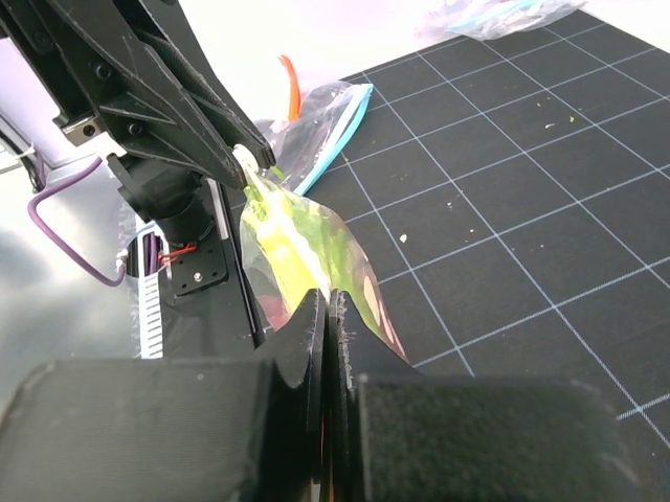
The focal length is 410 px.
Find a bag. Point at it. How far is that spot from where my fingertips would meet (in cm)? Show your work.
Where the fingertips would meet: pixel (328, 300), depth ≈ 14.9 cm
Bag: pixel (483, 20), depth ≈ 71.5 cm
Ahead = object depth - fingertip depth = 71.5 - 14.9 = 56.6 cm
Right of the fingertips ≈ 26.1 cm
Down from the fingertips ≈ -42.3 cm
Straight-line distance = √(ahead² + right² + down²) = √(56.6² + 26.1² + (-42.3)²) = 75.3 cm
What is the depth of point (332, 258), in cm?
15.5
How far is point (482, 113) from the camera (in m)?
0.604
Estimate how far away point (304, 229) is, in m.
0.158
